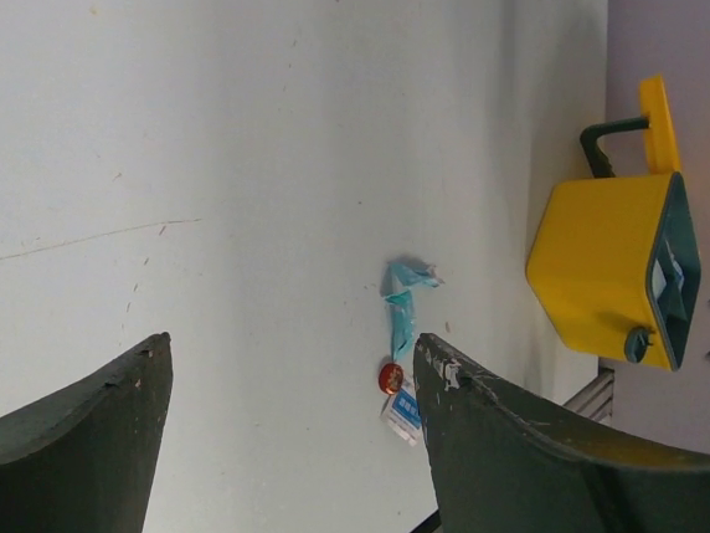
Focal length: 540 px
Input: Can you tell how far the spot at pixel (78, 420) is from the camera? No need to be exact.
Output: The camera is 3 inches from the spot at pixel (78, 420).
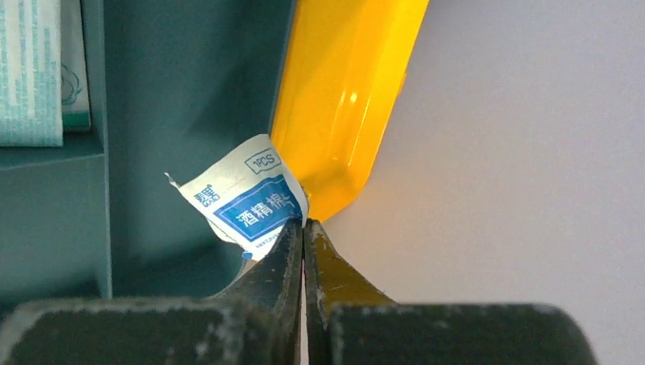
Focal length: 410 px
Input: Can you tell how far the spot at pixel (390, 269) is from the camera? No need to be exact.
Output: The camera is 13 inches from the spot at pixel (390, 269).
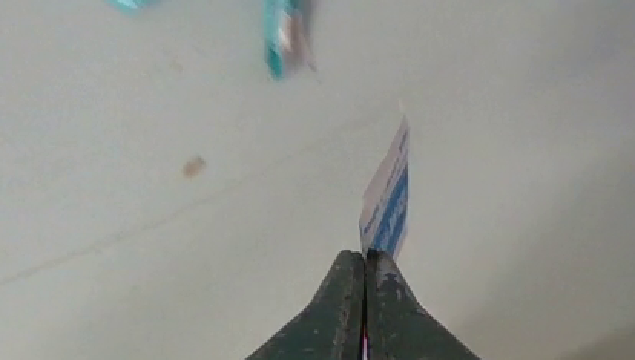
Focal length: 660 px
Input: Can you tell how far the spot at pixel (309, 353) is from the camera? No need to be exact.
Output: The camera is 3 inches from the spot at pixel (309, 353).
